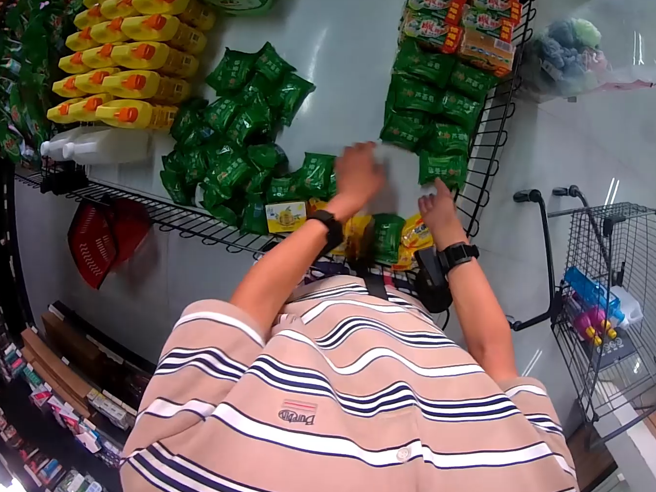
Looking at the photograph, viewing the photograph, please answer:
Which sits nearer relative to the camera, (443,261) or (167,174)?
(443,261)

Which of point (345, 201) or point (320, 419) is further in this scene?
point (345, 201)

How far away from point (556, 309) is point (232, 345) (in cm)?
125.6

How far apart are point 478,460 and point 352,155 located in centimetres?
49.7

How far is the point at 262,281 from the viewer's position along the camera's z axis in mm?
381

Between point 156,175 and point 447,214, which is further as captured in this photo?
point 156,175

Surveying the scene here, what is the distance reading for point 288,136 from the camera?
655mm

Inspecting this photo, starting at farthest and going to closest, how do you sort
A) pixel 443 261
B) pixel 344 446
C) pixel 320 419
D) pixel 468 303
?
pixel 443 261, pixel 468 303, pixel 320 419, pixel 344 446

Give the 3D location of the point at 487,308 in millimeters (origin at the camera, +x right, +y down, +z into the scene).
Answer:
(236, 94, 393)

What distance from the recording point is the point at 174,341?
0.842 feet

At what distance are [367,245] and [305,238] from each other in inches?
10.96

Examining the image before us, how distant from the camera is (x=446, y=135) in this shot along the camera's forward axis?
55.7 centimetres

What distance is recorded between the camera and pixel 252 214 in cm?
68.8

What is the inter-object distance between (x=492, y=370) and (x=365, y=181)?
367 millimetres

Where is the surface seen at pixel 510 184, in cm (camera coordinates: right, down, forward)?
(86.9, -30.5, 122.9)

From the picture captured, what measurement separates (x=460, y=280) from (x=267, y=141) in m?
0.508

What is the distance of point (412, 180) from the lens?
0.645 metres

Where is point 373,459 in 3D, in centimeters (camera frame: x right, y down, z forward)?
(2.6, 14.7, 16.7)

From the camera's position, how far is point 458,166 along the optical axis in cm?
57.4

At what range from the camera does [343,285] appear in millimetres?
500

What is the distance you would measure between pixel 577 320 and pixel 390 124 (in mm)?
982

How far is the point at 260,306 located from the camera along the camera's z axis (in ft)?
1.193

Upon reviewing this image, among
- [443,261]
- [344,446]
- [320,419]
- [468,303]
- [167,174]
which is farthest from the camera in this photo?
[167,174]
